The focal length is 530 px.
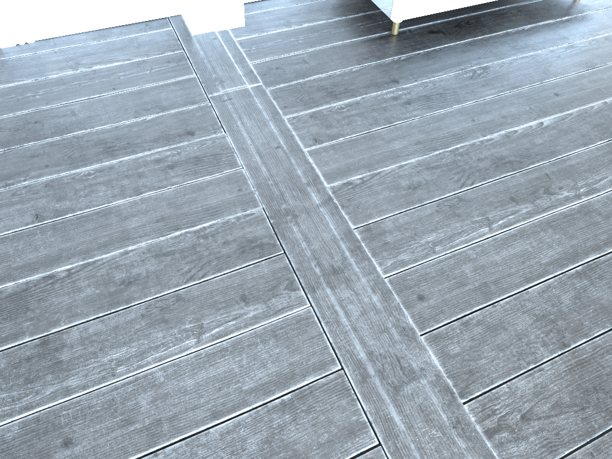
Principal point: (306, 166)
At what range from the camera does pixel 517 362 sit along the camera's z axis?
123 centimetres

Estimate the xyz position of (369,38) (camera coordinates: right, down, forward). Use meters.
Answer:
(0.26, -0.53, 2.18)

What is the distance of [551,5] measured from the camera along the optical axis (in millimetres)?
2436

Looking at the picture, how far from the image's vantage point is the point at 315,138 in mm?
1743

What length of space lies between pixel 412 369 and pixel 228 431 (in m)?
0.43

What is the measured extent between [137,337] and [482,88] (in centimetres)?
146

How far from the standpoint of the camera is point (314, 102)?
1.88 meters

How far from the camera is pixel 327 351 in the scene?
1235 millimetres

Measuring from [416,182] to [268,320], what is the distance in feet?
2.10

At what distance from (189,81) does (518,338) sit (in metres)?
1.36

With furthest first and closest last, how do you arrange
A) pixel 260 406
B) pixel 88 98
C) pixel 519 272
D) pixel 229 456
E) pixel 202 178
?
pixel 88 98, pixel 202 178, pixel 519 272, pixel 260 406, pixel 229 456

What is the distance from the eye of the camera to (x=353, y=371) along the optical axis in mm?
1202

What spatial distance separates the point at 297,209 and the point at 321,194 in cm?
10

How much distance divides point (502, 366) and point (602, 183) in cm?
76

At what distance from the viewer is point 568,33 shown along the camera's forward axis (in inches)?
89.5

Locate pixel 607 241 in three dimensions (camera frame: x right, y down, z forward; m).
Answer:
(0.86, 0.21, 1.49)

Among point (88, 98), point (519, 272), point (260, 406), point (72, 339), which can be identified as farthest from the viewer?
point (88, 98)

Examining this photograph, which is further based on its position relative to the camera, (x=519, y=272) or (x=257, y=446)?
(x=519, y=272)

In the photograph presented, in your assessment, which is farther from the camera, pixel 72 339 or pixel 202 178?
pixel 202 178

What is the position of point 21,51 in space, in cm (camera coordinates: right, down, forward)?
(-109, -44, 202)

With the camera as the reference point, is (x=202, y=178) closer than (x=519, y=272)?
No

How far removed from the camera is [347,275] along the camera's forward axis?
4.51ft

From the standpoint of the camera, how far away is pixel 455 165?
5.52 feet
